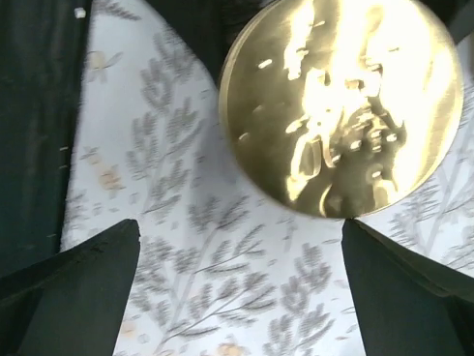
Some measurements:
Prompt: For the next grasp on the gold disc, shift left or shift right? Answer in a sentence.
Response: It's right for the gold disc.

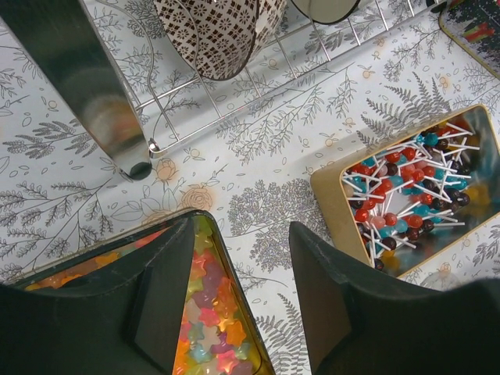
Prompt: For the next grasp on the shiny silver metal scoop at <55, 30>, shift left or shift right? Answer in a sentence.
Response: It's left for the shiny silver metal scoop.

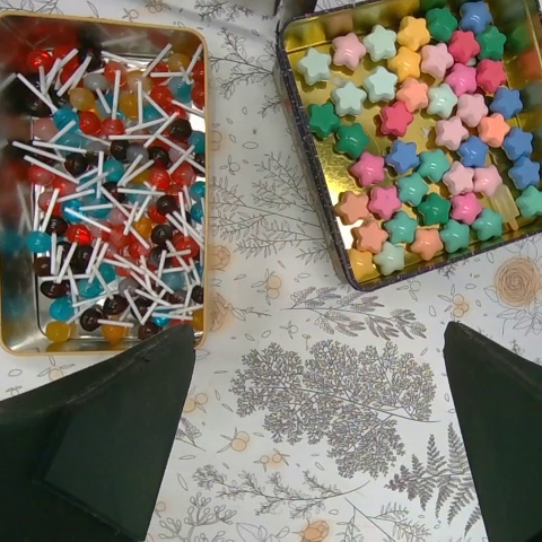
Prompt: For the next grasp on the gold rectangular metal tin at <15, 31>, shift left or shift right? Answer in a sentence.
Response: It's left for the gold rectangular metal tin at <15, 31>.

